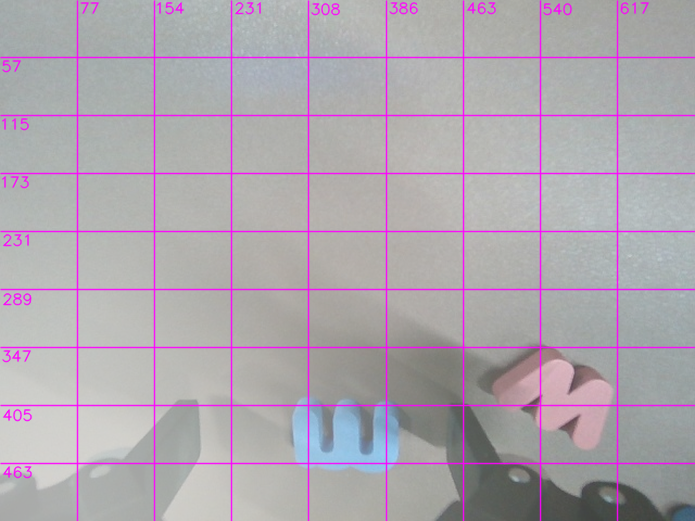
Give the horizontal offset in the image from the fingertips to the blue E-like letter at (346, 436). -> right by 0.9 centimetres
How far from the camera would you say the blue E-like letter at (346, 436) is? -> 14.4 centimetres
